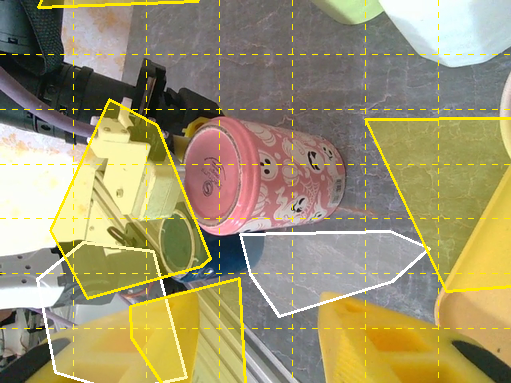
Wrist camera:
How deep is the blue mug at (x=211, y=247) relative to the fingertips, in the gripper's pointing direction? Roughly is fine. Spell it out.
One hundred seventy-eight millimetres
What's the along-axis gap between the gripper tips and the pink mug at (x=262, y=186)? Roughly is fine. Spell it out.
One hundred sixteen millimetres
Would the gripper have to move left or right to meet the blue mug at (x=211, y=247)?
Left
